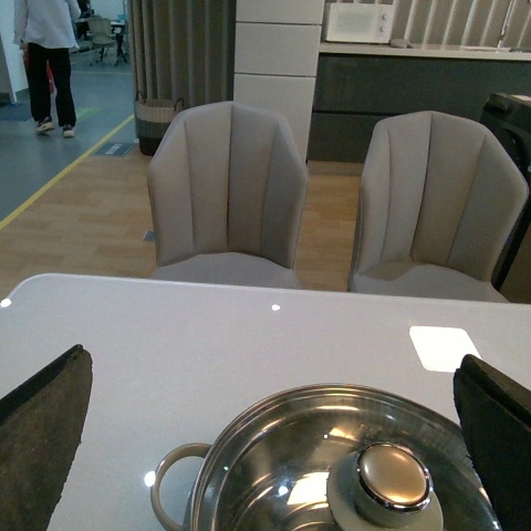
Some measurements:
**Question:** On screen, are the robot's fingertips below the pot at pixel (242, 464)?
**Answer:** No.

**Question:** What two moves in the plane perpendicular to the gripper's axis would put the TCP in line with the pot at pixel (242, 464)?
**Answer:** Right 0.002 m; down 0.242 m.

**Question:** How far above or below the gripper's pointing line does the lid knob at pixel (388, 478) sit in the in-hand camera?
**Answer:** Down 0.174 m.

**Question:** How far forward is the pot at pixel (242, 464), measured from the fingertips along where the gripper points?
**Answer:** 0.152 m.

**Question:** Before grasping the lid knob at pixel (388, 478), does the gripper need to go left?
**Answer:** No.

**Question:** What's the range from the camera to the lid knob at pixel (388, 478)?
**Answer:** 0.268 m.

